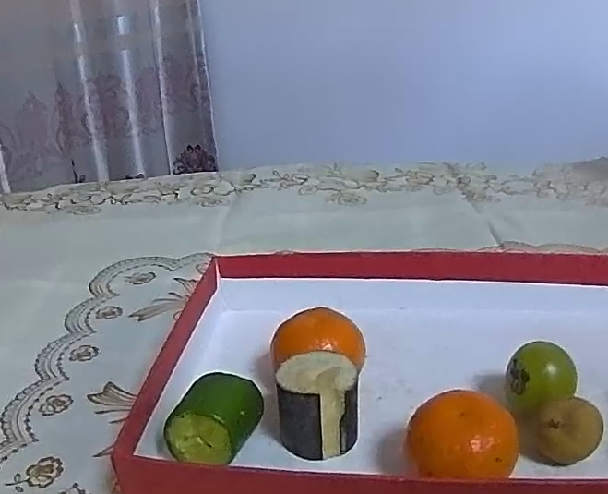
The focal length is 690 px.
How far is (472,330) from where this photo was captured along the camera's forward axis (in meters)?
0.37

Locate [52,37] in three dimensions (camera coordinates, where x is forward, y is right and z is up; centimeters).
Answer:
(108.4, -42.0, 37.0)

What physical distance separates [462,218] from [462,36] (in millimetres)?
727

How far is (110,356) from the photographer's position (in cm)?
37.3

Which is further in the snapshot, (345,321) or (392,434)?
(345,321)

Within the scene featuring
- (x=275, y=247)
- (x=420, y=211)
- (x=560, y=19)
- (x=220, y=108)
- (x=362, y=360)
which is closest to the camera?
(x=362, y=360)

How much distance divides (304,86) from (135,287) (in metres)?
0.94

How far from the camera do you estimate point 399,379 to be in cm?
33.4

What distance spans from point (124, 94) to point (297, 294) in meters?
0.99

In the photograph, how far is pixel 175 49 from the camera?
1376 mm

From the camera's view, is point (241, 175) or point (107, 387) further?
point (241, 175)

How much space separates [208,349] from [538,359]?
175mm

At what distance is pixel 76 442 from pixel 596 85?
108.4 cm

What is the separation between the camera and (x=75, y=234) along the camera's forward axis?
561 millimetres

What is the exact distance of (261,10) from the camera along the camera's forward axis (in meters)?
1.30

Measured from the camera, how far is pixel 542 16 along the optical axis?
1.10 meters

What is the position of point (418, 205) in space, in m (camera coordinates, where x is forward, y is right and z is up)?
(0.586, 0.098, 0.037)

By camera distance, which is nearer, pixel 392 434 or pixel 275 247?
pixel 392 434

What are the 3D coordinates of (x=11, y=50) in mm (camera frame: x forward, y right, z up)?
(988, -451, 324)

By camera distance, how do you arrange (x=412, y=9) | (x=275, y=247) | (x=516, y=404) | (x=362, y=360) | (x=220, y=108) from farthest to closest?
(x=220, y=108)
(x=412, y=9)
(x=275, y=247)
(x=362, y=360)
(x=516, y=404)

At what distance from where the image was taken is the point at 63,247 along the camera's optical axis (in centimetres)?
54.0

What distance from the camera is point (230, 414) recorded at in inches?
10.56

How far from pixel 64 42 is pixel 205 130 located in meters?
0.39
